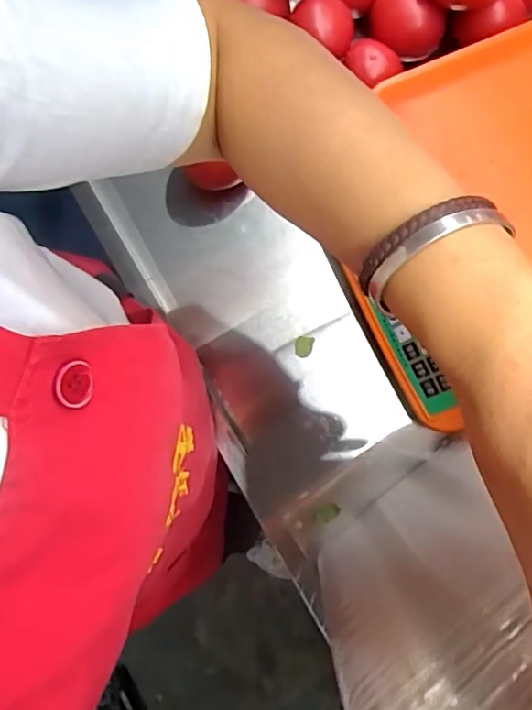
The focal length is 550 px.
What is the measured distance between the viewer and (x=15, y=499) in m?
0.23

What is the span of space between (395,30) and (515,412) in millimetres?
420

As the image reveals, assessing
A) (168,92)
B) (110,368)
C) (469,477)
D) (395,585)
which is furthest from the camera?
(469,477)

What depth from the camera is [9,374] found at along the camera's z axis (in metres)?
0.21

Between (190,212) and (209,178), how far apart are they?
46 mm

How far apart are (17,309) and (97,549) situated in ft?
0.35

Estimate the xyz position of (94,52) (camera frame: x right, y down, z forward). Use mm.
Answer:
(-64, -113, 195)

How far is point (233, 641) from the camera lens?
3.858 ft

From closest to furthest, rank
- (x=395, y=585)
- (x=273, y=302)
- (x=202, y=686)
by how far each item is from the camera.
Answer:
1. (x=395, y=585)
2. (x=273, y=302)
3. (x=202, y=686)

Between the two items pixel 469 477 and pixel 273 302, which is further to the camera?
pixel 273 302

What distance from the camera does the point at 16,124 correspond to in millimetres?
195

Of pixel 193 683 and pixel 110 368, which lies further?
pixel 193 683

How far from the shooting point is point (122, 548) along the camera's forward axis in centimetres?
26.7

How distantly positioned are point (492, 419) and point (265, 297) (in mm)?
334

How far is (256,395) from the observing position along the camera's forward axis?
666 millimetres

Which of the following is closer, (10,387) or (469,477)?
(10,387)

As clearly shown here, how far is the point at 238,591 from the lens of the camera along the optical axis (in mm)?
1203

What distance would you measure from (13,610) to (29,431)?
0.07 m

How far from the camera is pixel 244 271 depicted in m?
0.50

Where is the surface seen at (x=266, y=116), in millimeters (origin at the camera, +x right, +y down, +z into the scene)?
(0, -98, 214)

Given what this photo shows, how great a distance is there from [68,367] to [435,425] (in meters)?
0.31

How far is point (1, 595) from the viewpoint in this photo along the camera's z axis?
0.23 metres

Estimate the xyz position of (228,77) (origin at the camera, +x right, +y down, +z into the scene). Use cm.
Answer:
(-1.6, -11.9, 22.2)
